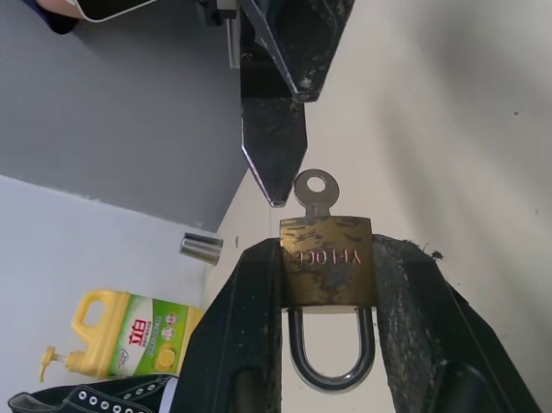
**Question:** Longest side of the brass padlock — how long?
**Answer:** 0.06 m.

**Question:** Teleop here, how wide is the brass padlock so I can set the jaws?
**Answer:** 0.02 m.

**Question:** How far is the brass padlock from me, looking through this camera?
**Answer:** 0.09 m.

